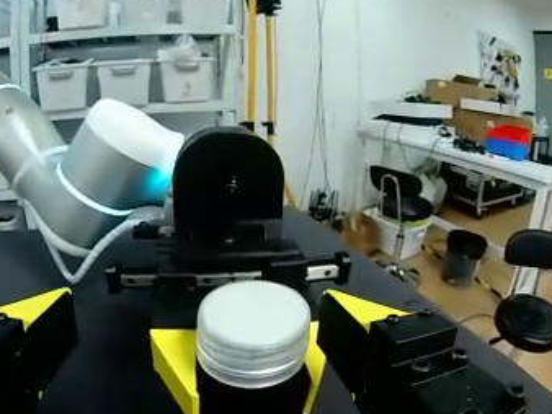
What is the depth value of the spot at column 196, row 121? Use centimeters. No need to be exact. It's about 211 centimeters away.
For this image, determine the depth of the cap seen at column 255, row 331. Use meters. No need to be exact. About 0.11 meters.
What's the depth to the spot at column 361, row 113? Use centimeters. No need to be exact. Roughly 266 centimeters from the viewpoint.
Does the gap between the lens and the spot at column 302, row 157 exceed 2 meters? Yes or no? yes
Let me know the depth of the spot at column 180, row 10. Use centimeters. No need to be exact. Looks like 152 centimeters.
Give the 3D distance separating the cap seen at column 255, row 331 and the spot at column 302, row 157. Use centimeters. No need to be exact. About 249 centimeters.
